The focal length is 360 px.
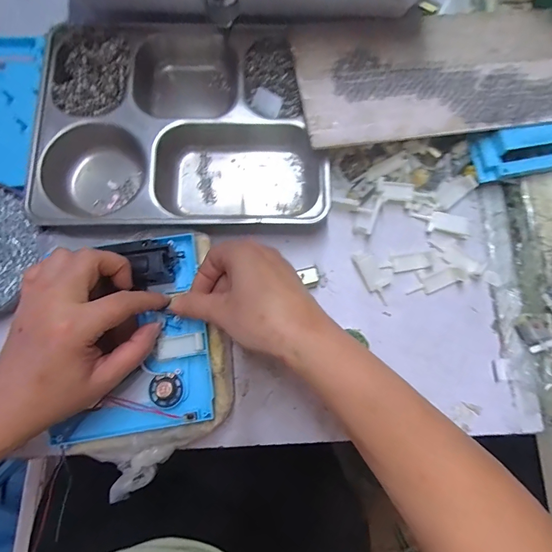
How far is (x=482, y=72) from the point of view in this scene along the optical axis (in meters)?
0.353

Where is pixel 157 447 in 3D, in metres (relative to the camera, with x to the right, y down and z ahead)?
(-0.100, 0.145, 0.304)

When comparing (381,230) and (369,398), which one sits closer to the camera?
(369,398)

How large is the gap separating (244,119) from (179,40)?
0.119m

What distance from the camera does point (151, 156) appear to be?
34.7 centimetres

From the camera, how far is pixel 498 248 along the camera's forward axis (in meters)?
0.374

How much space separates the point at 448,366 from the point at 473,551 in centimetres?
18.3

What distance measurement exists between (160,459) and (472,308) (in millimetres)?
325

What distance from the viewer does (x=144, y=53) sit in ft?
1.225

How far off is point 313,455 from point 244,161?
1.095ft

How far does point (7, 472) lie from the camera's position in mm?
675

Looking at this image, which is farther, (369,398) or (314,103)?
(314,103)

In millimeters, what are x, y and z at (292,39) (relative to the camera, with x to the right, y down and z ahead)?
(17, -246, 374)

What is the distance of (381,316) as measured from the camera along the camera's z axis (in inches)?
14.21

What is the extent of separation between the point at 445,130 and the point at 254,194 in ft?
0.635

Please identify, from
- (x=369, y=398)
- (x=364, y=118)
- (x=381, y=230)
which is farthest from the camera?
(x=381, y=230)

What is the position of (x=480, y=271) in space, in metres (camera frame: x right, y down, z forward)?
(0.202, -0.005, 0.356)

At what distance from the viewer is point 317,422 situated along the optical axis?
336mm

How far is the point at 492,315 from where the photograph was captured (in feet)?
1.181

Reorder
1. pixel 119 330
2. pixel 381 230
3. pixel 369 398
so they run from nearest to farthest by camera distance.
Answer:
1. pixel 369 398
2. pixel 119 330
3. pixel 381 230

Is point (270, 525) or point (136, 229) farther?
point (270, 525)

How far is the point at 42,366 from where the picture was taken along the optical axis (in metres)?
0.234

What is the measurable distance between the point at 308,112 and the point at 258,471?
376 millimetres
